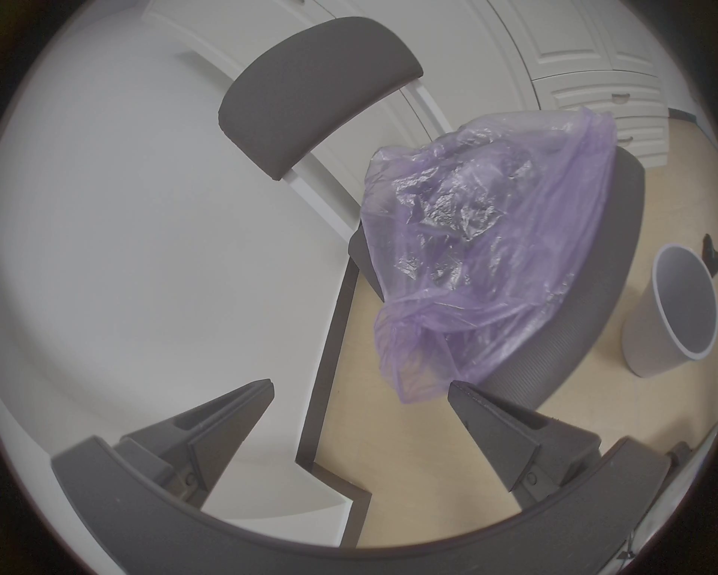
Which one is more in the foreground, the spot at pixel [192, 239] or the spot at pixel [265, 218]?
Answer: The spot at pixel [192, 239].
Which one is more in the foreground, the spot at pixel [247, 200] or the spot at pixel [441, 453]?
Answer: The spot at pixel [441, 453].
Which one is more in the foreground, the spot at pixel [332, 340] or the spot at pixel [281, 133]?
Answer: The spot at pixel [281, 133].
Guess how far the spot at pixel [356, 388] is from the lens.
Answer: Approx. 686 mm.
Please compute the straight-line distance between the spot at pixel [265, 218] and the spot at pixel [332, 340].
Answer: Approx. 577 mm.
